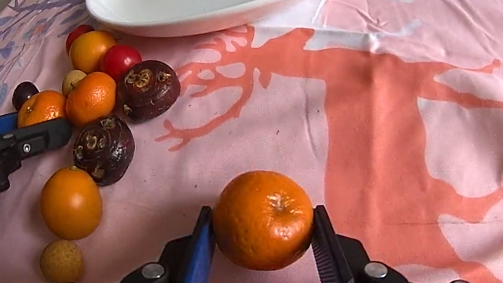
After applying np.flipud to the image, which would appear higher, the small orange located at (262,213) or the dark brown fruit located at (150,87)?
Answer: The small orange.
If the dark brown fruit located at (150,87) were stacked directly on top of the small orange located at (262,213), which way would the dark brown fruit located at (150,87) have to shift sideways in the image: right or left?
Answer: Right.
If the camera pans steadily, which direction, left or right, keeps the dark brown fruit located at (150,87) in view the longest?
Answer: Left.
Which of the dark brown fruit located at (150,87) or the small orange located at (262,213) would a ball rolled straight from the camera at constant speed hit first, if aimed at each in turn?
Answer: The small orange.
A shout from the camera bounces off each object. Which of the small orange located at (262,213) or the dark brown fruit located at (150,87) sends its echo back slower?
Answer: The dark brown fruit.
